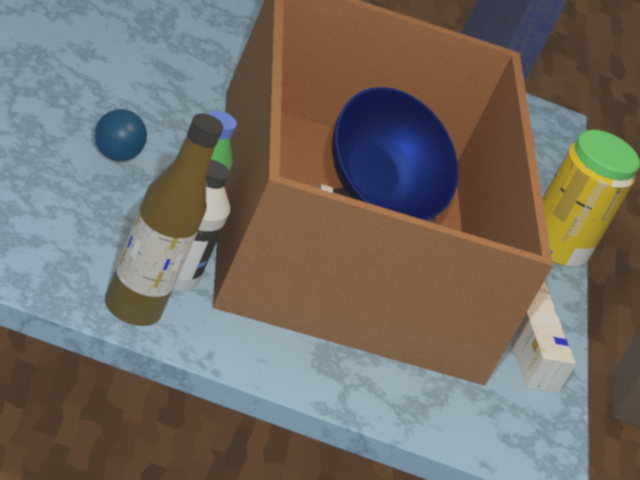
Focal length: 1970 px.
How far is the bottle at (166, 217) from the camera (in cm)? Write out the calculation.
Physical size ≈ 5.8 cm
Edge pixels: (140, 207), (197, 230)
Size in pixels = √((197 - 140)² + (230 - 207)²) = 61 px
Distance = focal length · physical size / size in pixels = 1970 · 5.8 / 61 = 187.3 cm
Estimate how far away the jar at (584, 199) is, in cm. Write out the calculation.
Physical size ≈ 7.9 cm
Edge pixels: (552, 181), (613, 216)
Size in pixels = √((613 - 552)² + (216 - 181)²) = 70 px
Distance = focal length · physical size / size in pixels = 1970 · 7.9 / 70 = 222.3 cm
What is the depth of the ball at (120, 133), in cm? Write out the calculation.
Physical size ≈ 5.5 cm
Edge pixels: (120, 109), (120, 161)
Size in pixels = 161 - 109 = 52 px
Distance = focal length · physical size / size in pixels = 1970 · 5.5 / 52 = 208.4 cm
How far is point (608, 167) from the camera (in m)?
2.194
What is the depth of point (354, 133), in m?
2.151
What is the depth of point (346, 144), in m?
2.143
